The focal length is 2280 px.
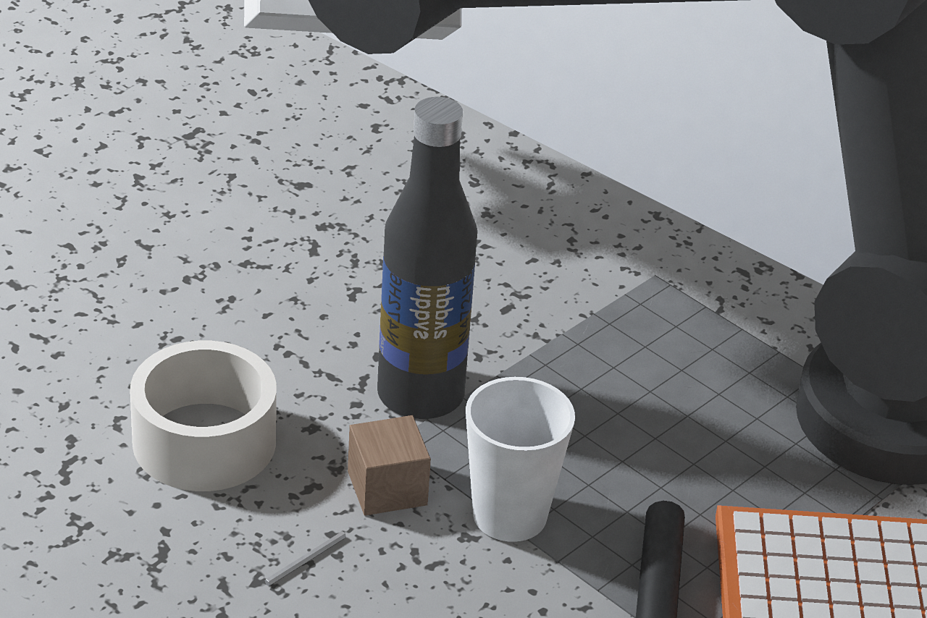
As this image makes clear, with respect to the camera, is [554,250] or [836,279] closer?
[836,279]

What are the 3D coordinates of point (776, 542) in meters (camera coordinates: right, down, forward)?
(0.197, 0.148, 1.441)

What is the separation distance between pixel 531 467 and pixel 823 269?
658mm

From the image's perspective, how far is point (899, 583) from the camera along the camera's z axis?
1.42 meters

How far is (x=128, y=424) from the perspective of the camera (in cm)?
151.7

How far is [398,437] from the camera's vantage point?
1.46 metres

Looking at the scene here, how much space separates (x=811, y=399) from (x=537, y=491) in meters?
0.22

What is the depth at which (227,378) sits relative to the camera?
1.52 m

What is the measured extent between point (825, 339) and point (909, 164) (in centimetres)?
14.1

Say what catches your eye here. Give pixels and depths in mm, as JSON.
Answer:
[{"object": "cup", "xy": [512, 471], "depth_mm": 1402}, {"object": "bottle", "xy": [428, 273], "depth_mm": 1457}]

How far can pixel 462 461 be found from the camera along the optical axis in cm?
150.6

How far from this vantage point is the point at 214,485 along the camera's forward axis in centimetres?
147.0

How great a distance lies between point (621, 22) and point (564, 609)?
736mm

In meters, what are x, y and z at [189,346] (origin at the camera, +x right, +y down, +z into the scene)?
(-0.181, 0.025, 1.508)

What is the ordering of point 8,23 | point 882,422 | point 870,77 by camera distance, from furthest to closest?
point 8,23 > point 882,422 > point 870,77

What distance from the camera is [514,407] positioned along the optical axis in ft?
4.75

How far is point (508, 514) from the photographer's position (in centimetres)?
143.2

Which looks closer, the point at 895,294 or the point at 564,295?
the point at 895,294
